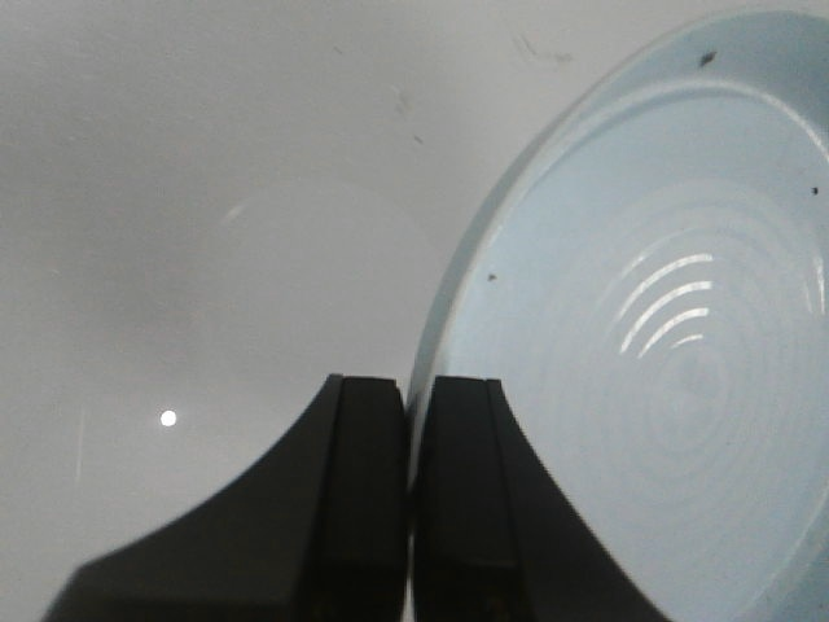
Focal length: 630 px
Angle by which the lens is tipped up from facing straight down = 27 deg
